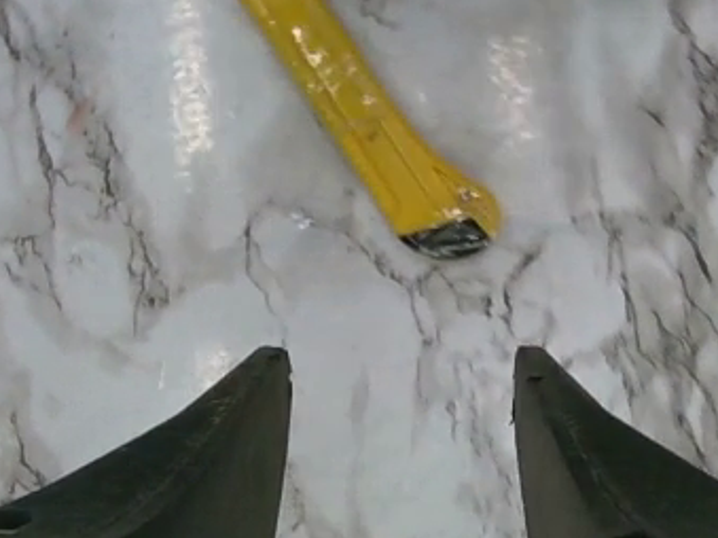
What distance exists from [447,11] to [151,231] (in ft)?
0.412

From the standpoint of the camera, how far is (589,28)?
0.890 feet

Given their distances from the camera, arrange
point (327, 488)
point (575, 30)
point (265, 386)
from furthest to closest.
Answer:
point (327, 488), point (575, 30), point (265, 386)

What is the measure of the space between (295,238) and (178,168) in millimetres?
46

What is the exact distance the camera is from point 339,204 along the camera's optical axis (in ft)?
0.934

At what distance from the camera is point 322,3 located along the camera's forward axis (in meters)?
0.273

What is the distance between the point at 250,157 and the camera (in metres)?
0.287

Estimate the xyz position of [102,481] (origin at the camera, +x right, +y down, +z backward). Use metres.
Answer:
(-0.028, 0.023, -0.093)

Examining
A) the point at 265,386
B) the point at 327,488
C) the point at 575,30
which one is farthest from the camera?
the point at 327,488

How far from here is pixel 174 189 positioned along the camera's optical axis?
29.0 cm

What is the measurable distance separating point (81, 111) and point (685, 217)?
20.8cm

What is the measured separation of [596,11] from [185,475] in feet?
0.757

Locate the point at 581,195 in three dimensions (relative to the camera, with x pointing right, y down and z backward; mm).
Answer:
(75, -25, -276)

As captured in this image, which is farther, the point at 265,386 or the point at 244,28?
the point at 244,28

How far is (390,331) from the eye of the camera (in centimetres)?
28.6

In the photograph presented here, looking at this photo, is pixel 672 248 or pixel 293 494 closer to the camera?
pixel 672 248

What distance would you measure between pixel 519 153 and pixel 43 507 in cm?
21.8

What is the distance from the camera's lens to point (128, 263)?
29.4 centimetres

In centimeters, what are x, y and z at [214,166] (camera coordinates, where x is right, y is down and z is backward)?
(-4.8, -3.5, -28.8)

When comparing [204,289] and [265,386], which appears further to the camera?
[204,289]

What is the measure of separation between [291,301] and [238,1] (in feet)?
0.338

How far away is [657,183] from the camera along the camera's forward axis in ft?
0.896

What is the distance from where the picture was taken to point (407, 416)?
0.288 metres
